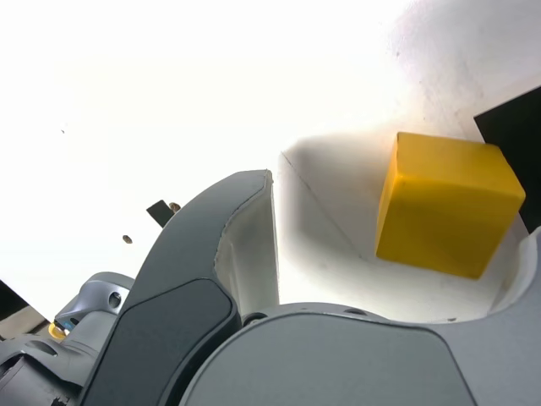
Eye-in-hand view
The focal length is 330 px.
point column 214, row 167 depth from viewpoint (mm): 189
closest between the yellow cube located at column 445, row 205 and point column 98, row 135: yellow cube located at column 445, row 205
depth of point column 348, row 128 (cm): 15.2
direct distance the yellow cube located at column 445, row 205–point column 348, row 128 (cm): 5.8
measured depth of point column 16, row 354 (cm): 22.1
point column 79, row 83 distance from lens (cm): 18.8
